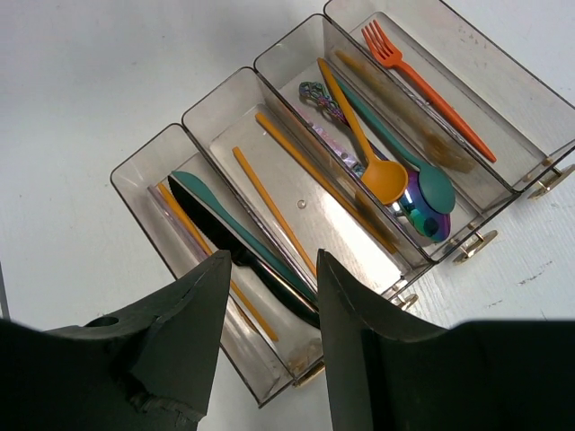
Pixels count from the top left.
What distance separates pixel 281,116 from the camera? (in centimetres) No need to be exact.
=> The camera sees pixel 281,116 at a depth of 34 cm.
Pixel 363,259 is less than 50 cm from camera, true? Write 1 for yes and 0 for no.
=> 1
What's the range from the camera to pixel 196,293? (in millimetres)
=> The depth of pixel 196,293 is 97 mm.
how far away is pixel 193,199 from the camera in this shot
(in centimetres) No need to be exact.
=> Seen from the camera, pixel 193,199 lies at a depth of 34 cm.
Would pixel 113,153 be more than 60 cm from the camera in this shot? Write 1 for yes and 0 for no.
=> 0
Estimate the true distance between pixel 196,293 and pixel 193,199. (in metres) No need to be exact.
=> A string stretched from pixel 196,293 to pixel 193,199 would measure 0.26 m.
